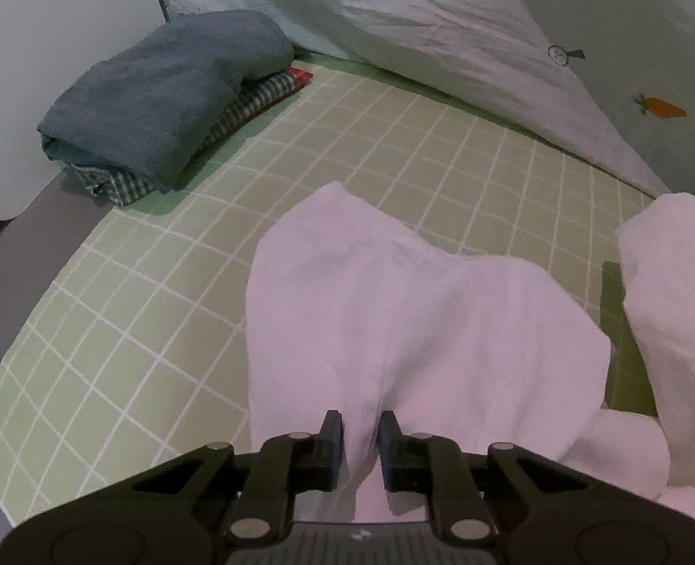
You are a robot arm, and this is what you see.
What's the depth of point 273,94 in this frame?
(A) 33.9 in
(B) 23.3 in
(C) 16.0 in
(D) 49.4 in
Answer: C
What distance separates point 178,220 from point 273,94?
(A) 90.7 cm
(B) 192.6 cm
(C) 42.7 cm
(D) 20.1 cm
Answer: D
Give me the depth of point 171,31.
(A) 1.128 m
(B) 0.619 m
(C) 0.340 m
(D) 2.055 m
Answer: C
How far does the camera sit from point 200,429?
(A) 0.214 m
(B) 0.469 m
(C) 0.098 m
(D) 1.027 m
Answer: A
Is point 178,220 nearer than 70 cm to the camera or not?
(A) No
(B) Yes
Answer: B
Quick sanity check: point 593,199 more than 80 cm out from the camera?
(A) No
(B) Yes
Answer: A
